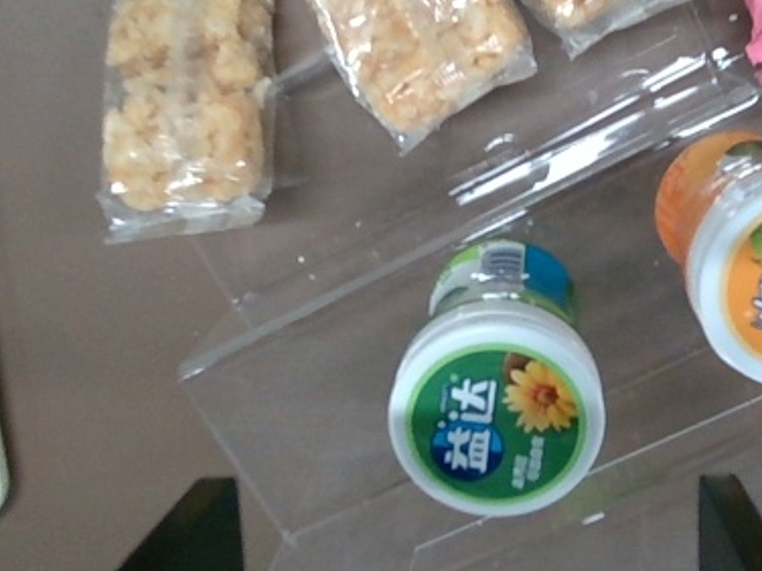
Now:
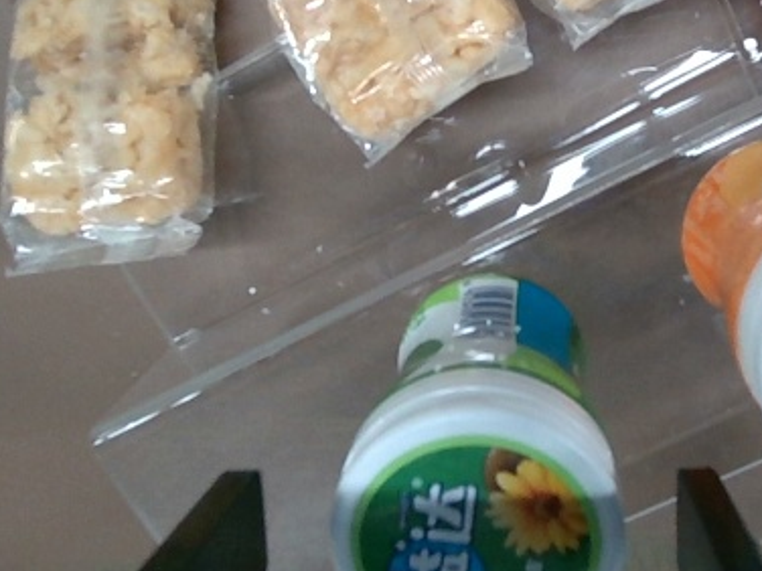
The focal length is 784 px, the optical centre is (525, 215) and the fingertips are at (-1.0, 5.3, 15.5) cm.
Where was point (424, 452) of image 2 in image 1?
[457, 356]
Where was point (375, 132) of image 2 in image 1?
[408, 127]
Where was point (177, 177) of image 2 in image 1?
[246, 162]
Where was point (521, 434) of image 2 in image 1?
[528, 342]
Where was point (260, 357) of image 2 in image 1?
[317, 307]
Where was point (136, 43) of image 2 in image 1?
[210, 52]
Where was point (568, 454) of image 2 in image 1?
[562, 358]
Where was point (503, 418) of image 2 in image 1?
[515, 331]
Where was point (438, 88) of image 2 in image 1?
[460, 90]
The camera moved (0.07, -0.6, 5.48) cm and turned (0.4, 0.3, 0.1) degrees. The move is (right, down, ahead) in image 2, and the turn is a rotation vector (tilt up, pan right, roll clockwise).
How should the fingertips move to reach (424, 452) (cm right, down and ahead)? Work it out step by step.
Same point in image 1: (457, 356)
Lens distortion: small
Corrected for the turn = (457, 356) rotated by (-0.4, -0.3, -0.1) degrees = (453, 362)
Shift in y = 362 - 452 = -90 px
Pixels from centre = 362 - 215 = 147 px
Depth = (focal length * move down - pixels from centre * move ahead) / shift = (784 * (-0.6) - 147 * 5.48) / (-90) = (-470.4 - 805.56) / (-90) = -1275.96 / (-90) = 14.2 cm
Right of the camera = (x - centre x) * depth / focal length = (424 - 525) * 14.2 / 784 = -1.8 cm
Down from the camera = (y - centre y) * depth / focal length = (452 - 215) * 14.2 / 784 = 4.3 cm
From the fingertips = (right, down, depth) - fingertips = (-1.8, 4.3, 14.2) - (-1.0, 5.3, 15.5) = (-0.8, -1.0, -1.3) cm
Would closing now pinch that exact spot? maybe
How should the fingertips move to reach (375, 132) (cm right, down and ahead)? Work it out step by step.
Same point in image 1: (408, 127)
Lens distortion: small
Corrected for the turn = (408, 127) rotated by (-0.4, -0.3, -0.1) degrees = (404, 133)
Shift in x = 404 - 375 = 29 px
Pixels from centre = 404 - 525 = -121 px
Depth = (focal length * move right - pixels from centre * move ahead) / shift = (784 * 0.07 - (-121) * 5.48) / 29 = (54.88 - (-663.08)) / 29 = 717.96 / 29 = 24.8 cm
Right of the camera = (x - centre x) * depth / focal length = (375 - 525) * 24.8 / 784 = -4.7 cm
Down from the camera = (y - centre y) * depth / focal length = (132 - 215) * 24.8 / 784 = -2.6 cm
From the fingertips = (right, down, depth) - fingertips = (-4.7, -2.6, 24.8) - (-1.0, 5.3, 15.5) = (-3.7, -7.9, 9.3) cm
Would closing now pinch that exact spot? no
